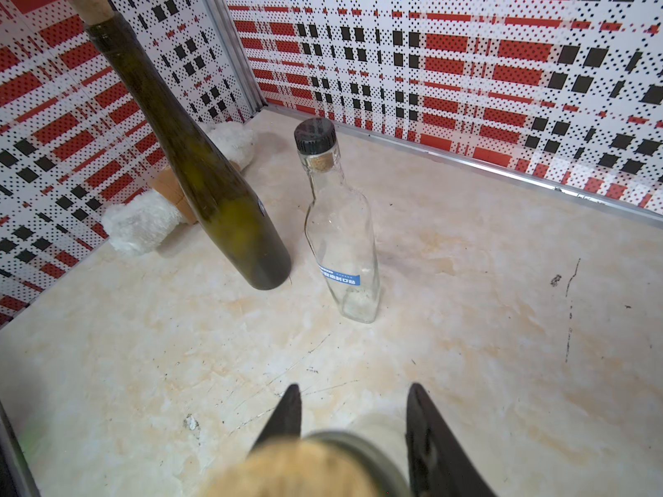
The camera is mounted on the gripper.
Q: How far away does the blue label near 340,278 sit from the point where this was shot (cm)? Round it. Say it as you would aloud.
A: twenty-nine centimetres
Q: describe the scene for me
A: A robot gripper is over a cream, marble-look surface, with a blurry cork-topped object close to the camera between its fingers. A clear glass bottle and a dark green bottle stand further back, with a fluffy white bundle behind the green one. Perforated panels with a red, black and white pattern wall off the back and left side.
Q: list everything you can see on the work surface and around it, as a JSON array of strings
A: ["dark green glass bottle with cork", "clear glass bottle with black cap and blue label", "blurry cork-topped object between the gripper fingers", "fluffy white bundle with a tan band", "black gripper fingers", "red, black and white patterned perforated panels"]
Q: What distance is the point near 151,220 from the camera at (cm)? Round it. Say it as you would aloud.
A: forty-nine centimetres
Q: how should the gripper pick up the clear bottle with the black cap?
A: Close gently around the middle of its body and lift straight up, since it's glass and could slip or crack.
